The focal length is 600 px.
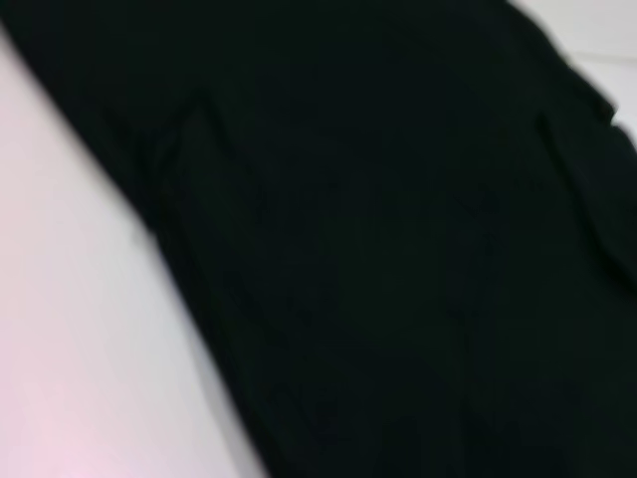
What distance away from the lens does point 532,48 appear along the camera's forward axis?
0.57 metres

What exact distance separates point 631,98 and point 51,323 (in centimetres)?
57.1

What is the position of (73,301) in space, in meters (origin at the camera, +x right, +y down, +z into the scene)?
(-0.095, 0.024, 0.242)

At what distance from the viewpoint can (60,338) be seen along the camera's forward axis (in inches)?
9.11

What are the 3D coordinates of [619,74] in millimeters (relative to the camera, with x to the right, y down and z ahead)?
(312, -170, 620)

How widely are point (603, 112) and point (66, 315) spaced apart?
1.629 feet

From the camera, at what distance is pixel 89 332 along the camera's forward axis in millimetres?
237

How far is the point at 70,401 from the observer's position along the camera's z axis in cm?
21.9

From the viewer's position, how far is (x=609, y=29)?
0.69 metres

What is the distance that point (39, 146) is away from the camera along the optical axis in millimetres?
280

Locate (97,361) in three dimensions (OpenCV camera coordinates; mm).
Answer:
(-81, 46, 231)

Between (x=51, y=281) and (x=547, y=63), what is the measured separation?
0.49 meters

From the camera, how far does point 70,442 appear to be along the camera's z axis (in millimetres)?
211

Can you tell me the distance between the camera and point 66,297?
0.794 ft

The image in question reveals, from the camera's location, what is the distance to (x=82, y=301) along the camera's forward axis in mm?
244

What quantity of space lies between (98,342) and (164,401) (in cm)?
3.5
